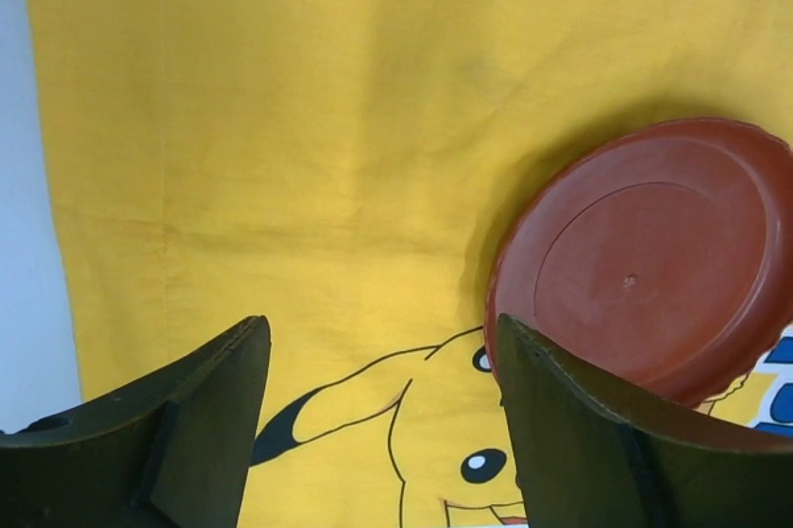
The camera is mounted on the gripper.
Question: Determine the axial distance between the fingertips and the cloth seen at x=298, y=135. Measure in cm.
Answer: 9.3 cm

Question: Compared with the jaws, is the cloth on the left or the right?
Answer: left

